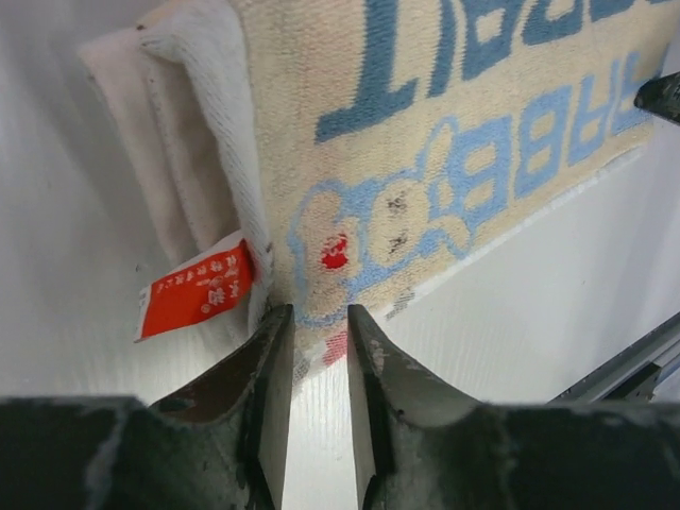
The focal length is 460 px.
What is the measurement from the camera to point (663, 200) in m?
0.334

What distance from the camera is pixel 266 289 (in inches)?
5.21

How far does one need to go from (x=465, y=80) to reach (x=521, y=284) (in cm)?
12.8

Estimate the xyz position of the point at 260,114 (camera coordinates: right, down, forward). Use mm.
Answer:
(-21, -35, 112)

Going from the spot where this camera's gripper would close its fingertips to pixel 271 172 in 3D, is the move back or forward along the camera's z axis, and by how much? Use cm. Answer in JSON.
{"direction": "back", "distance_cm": 2.7}

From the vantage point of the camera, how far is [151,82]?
9.9 centimetres

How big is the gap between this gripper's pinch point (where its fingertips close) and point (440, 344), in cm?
9.2

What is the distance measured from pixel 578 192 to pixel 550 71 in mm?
84

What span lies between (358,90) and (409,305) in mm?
94

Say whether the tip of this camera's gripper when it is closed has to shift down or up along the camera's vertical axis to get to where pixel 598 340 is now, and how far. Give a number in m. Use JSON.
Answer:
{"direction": "down", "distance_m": 0.048}

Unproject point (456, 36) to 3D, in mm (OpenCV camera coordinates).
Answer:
(36, -70, 144)

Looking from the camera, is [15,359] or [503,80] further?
[503,80]

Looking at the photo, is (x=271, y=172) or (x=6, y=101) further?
(x=271, y=172)

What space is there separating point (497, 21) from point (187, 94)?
0.363ft

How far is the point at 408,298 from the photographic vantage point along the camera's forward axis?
18.6 cm

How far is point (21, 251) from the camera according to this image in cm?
9.7

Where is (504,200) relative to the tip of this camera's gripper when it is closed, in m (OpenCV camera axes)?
(0.082, -0.044, 0.051)

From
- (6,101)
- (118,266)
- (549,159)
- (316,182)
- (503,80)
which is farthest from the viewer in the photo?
(549,159)

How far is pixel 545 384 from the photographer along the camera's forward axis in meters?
0.324

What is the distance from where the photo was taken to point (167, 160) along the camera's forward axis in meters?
0.109

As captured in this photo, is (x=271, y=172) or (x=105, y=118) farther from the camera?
(x=271, y=172)

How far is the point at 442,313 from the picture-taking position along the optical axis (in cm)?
20.8

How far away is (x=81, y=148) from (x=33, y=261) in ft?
0.095

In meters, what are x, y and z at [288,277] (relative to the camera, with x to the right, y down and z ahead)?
(-0.017, 0.007, 0.138)

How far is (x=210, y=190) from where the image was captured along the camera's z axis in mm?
119

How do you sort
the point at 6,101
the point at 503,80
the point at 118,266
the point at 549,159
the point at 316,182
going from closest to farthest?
the point at 6,101 < the point at 118,266 < the point at 316,182 < the point at 503,80 < the point at 549,159
